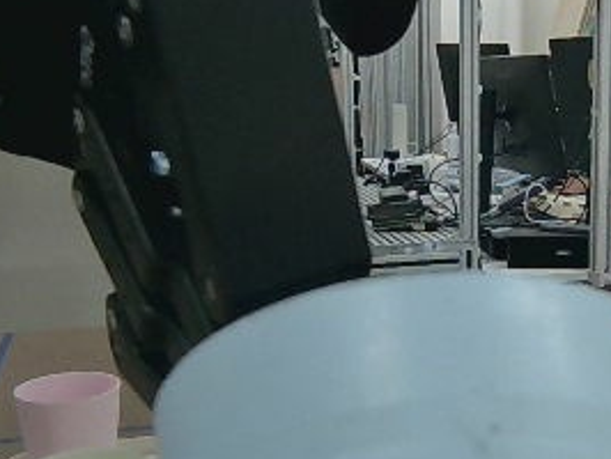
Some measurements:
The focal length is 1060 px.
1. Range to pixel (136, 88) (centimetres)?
21.7 centimetres
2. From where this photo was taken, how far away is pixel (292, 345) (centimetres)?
15.6 centimetres
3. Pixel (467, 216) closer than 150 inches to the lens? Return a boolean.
true
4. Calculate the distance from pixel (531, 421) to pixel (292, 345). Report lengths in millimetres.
36 millimetres
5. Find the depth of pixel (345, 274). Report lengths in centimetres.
20.7 centimetres
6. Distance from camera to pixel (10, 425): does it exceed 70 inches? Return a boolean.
false
